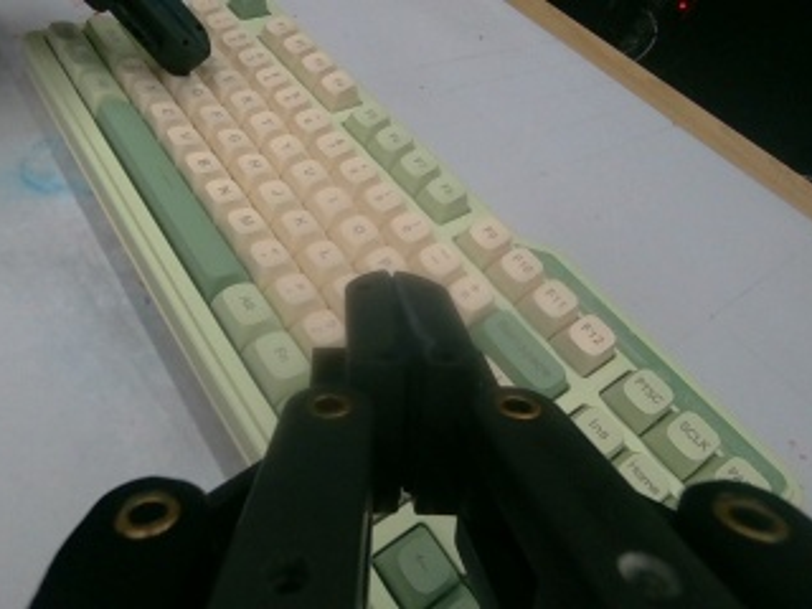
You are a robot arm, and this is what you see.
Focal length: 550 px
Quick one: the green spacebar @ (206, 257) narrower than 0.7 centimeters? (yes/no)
No

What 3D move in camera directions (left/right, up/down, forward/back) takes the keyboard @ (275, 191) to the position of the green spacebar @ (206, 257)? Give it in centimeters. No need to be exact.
2 centimeters to the left, then 3 centimeters down, then 2 centimeters back

